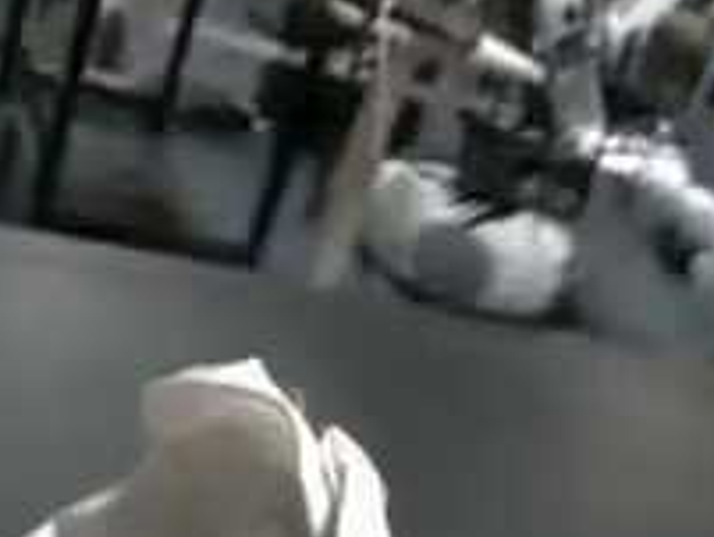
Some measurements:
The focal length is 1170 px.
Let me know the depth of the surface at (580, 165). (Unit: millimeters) 1784 millimeters
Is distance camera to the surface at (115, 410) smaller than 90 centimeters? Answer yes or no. yes
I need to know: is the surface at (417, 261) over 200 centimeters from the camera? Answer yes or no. yes
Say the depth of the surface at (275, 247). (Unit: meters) 3.126 meters
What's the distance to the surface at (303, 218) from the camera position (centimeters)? 339.4 centimeters
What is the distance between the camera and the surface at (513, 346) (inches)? 28.0 inches
